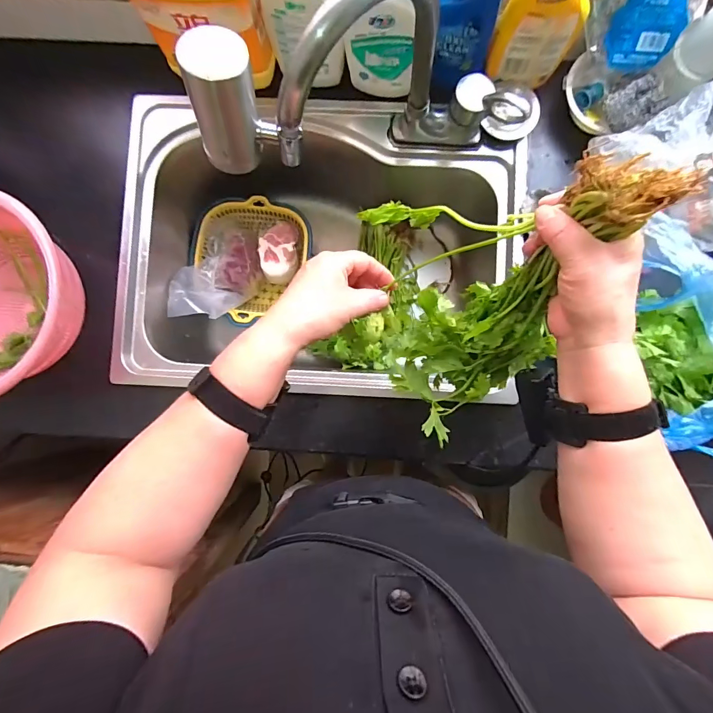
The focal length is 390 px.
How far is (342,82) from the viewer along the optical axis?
55.9 cm

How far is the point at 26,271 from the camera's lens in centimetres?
56.1

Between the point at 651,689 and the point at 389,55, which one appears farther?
the point at 389,55

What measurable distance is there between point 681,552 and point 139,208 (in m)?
0.714

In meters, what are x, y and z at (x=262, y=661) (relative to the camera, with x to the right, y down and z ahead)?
(-0.042, 0.137, 0.176)

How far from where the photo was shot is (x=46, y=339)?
0.464 meters

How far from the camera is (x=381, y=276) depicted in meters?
0.379

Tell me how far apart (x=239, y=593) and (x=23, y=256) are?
59.7cm

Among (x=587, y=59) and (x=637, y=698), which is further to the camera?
(x=587, y=59)

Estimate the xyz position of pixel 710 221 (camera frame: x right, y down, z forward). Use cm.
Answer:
(48.0, -18.3, 52.2)

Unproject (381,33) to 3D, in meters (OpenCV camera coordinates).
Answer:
(0.030, -0.387, 0.464)

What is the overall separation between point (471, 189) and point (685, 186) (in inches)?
15.29

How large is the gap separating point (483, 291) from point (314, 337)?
0.667 ft

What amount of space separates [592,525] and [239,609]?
0.864 feet

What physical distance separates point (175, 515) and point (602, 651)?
0.264m

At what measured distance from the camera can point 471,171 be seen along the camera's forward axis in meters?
0.574

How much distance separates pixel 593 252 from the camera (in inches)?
10.92

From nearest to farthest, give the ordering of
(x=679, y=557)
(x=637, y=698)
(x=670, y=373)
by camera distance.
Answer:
(x=637, y=698) < (x=679, y=557) < (x=670, y=373)

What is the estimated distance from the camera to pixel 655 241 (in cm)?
43.6

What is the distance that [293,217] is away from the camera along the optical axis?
69.0 centimetres

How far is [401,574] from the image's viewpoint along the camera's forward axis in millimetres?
213

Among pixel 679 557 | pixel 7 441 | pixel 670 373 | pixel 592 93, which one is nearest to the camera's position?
pixel 679 557

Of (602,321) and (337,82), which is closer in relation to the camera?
(602,321)
